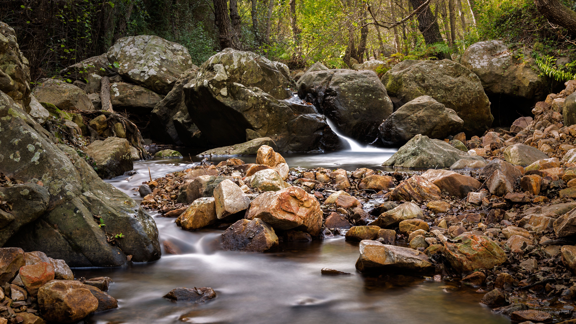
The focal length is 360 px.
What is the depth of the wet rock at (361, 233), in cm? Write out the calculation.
Edge pixels: (345, 233), (378, 233)
Real size ≈ 35.7 cm
Apparent size = 378 - 345 = 33 px
Distance = focal length * real size / apparent size = 360 * 35.7 / 33 = 389.5 cm
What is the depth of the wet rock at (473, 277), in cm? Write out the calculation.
Edge pixels: (464, 277), (484, 281)
Real size ≈ 16.5 cm
Apparent size = sqrt((484 - 464)^2 + (281 - 277)^2) = 20 px
Distance = focal length * real size / apparent size = 360 * 16.5 / 20 = 297.0 cm
